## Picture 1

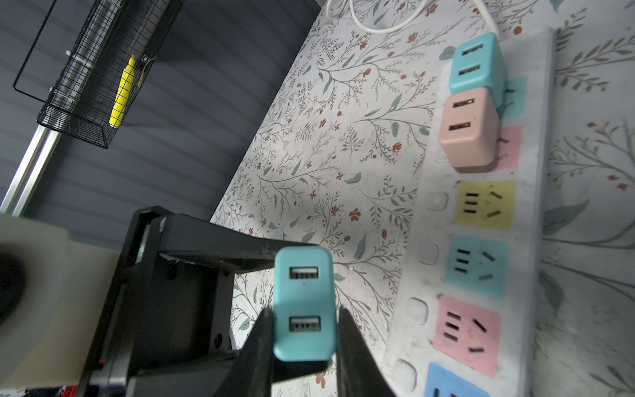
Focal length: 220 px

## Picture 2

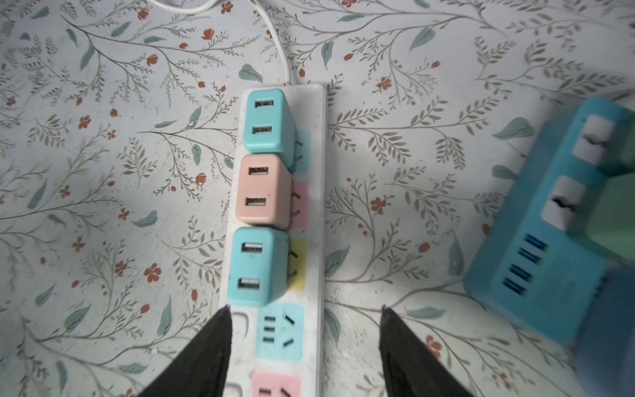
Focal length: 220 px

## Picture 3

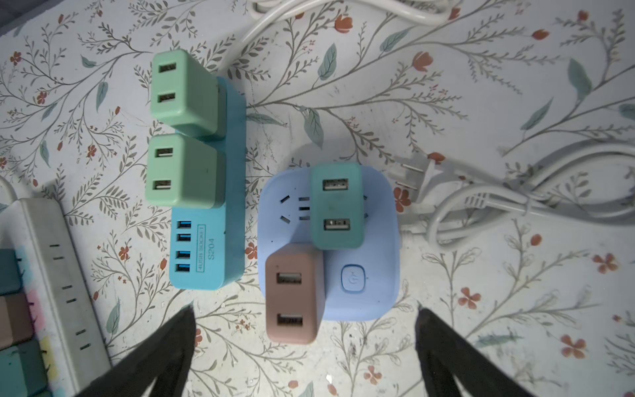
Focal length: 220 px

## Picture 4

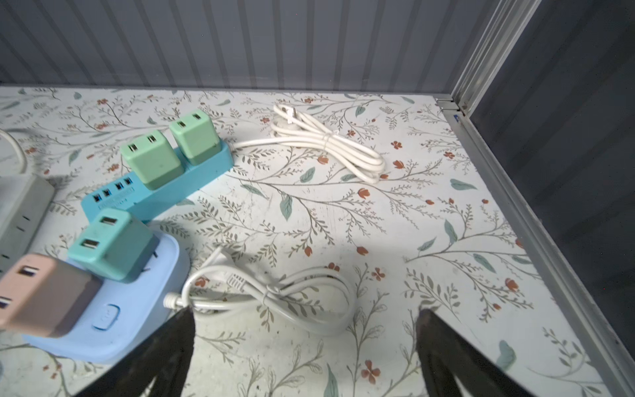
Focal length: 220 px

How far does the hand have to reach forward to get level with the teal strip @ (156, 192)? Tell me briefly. Roughly 16.0cm.
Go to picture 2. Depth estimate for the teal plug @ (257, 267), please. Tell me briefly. Maybe 12.3cm.
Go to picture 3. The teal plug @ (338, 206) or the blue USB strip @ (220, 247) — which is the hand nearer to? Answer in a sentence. It's the teal plug.
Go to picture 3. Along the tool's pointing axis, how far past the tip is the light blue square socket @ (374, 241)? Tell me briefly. Something like 5.4cm.
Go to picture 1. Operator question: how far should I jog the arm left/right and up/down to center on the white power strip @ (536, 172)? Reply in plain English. 15.5cm to the right and 3.2cm up in the end effector's frame.
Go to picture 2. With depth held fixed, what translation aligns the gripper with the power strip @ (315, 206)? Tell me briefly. 1.0cm to the right and 0.2cm up, then it's aligned.
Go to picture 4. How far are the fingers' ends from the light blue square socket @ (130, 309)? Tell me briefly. 16.4cm from the fingertips.
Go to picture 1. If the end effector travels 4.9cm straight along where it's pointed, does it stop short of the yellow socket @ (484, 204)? yep
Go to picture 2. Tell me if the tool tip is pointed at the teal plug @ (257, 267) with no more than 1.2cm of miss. nope
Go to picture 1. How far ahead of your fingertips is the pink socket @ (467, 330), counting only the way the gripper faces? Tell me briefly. 2.9cm in the pointing direction.
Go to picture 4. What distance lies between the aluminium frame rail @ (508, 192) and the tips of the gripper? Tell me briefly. Looks like 36.2cm.
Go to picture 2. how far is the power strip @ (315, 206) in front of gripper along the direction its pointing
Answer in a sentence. That'd be 8.7cm.
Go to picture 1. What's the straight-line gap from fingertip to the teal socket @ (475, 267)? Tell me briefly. About 13.2cm from the teal socket @ (475, 267).
